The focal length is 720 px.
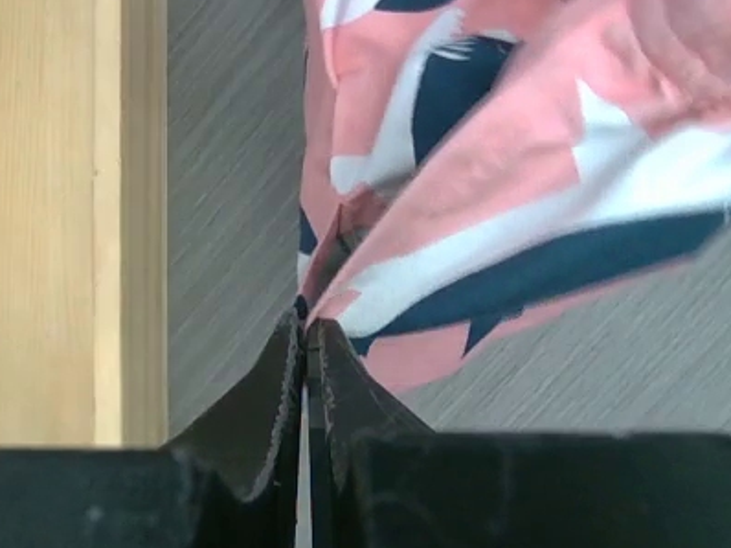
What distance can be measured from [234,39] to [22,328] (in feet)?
0.70

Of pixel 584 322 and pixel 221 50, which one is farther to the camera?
pixel 221 50

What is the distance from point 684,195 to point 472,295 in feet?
0.16

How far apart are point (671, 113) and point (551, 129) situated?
0.088 feet

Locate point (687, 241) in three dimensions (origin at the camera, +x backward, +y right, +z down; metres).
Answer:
(-0.156, 0.068, -0.007)

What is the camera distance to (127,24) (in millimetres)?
366

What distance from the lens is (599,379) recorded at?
0.36 meters

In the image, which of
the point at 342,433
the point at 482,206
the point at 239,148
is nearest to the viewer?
the point at 342,433

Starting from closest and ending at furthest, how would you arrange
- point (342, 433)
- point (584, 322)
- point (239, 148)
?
point (342, 433), point (584, 322), point (239, 148)

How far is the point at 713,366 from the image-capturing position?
35.4cm

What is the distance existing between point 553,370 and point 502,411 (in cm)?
3.3

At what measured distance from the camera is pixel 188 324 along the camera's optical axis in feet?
1.34

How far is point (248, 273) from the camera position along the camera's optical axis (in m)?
0.40

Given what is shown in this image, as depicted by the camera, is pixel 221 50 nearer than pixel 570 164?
No

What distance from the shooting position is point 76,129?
1.358 ft

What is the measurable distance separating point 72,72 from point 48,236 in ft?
0.32

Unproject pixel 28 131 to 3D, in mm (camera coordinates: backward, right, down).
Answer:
(-421, -204, -86)

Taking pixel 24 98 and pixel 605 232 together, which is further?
pixel 24 98

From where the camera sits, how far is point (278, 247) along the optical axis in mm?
396

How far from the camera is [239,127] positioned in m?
0.40

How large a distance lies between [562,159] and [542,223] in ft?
0.05

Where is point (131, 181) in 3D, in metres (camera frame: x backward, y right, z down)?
(-0.371, -0.123, -0.049)

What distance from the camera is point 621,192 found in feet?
0.50
